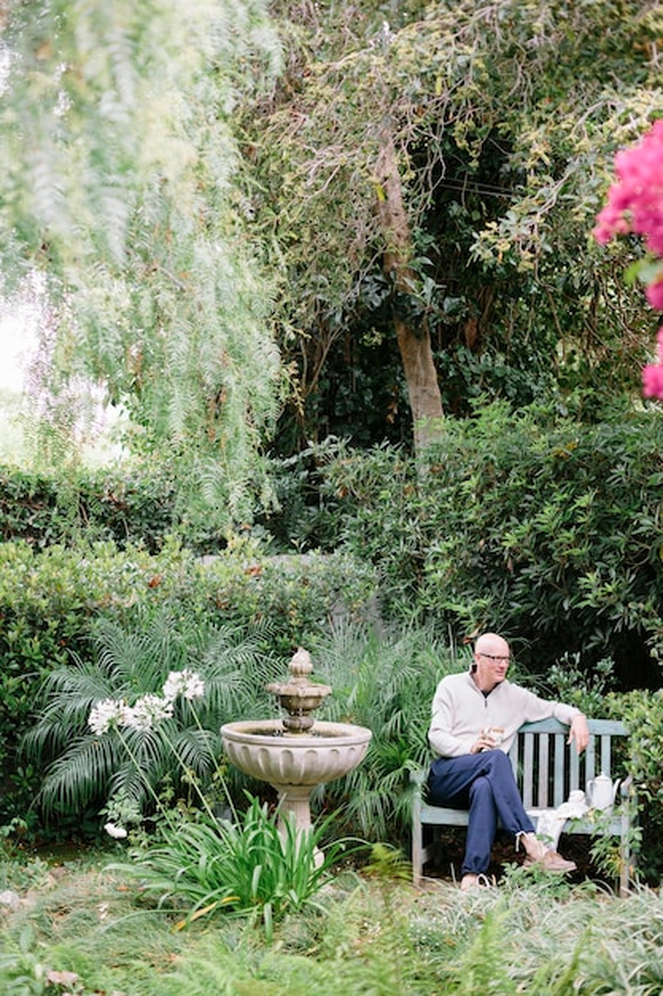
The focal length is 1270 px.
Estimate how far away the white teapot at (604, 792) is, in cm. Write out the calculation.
Endpoints: (602, 773), (602, 811)
Physical size ≈ 17.1 cm
Size in pixels = 811 - 773 = 38 px
Depth = focal length * physical size / size in pixels = 1270 * 17.1 / 38 = 571.5 cm
